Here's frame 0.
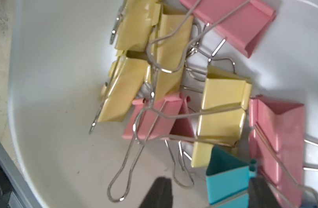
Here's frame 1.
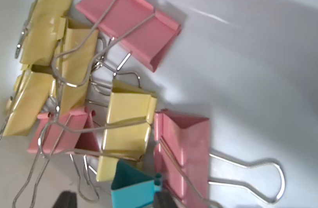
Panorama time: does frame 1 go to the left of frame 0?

No.

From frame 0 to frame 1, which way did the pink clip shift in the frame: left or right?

Left.

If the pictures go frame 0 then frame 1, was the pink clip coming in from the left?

No.

